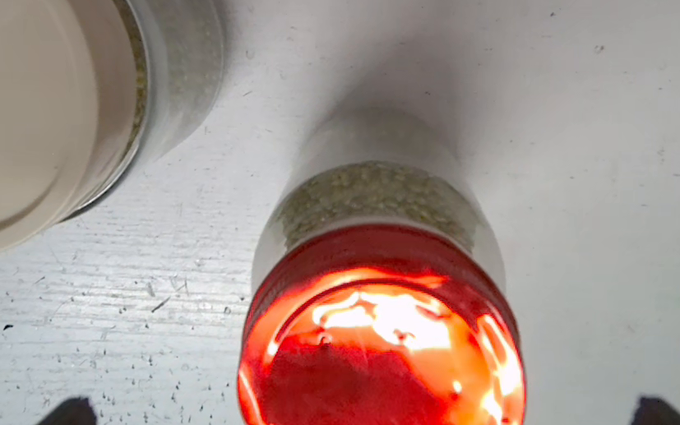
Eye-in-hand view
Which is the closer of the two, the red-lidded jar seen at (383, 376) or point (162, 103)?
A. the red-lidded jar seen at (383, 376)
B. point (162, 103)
A
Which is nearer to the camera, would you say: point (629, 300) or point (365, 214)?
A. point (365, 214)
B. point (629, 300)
A
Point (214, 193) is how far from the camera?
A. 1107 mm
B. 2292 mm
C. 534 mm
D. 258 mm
D
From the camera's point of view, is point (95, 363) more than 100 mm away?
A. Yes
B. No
A
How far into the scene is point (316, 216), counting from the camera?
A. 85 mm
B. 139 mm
B
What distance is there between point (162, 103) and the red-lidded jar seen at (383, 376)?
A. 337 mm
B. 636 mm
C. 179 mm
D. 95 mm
D
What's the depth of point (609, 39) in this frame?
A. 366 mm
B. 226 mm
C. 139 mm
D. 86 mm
B
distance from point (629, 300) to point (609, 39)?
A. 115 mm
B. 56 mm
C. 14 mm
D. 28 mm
A
